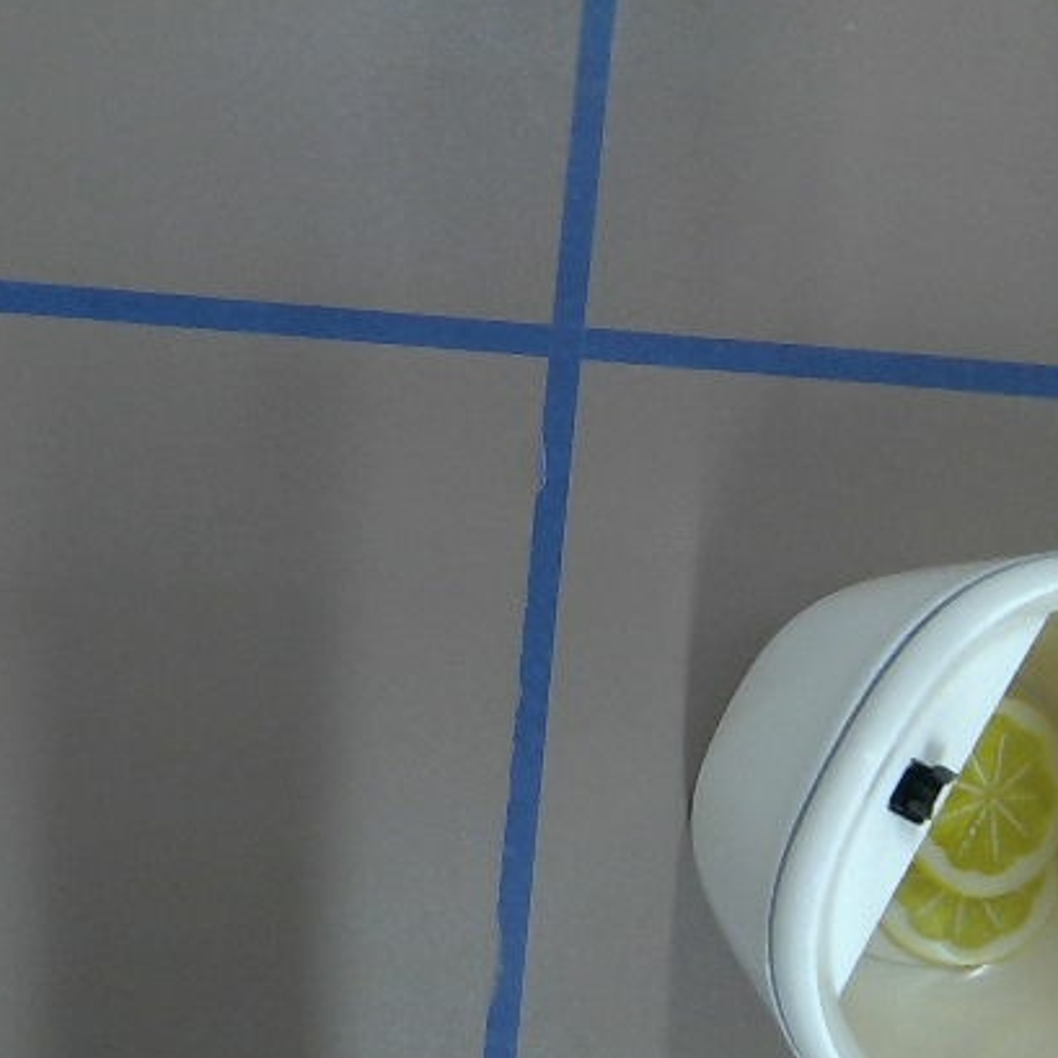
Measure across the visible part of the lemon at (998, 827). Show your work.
Physical size ≈ 5.6 cm
Edges: (961, 893), (1053, 731)
Apparent size = sqrt((1053 - 961)^2 + (893 - 731)^2) = 186 px
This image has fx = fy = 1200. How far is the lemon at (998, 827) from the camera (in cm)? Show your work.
Distance from the camera = focal length * physical size / apparent size = 1200 * 5.6 / 186 = 36.1 cm
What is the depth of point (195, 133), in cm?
37.4
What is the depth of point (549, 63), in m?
0.37
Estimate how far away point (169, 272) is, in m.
0.37
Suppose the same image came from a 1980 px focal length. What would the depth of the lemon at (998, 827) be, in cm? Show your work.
Distance from the camera = focal length * physical size / apparent size = 1980 * 5.6 / 186 = 59.6 cm
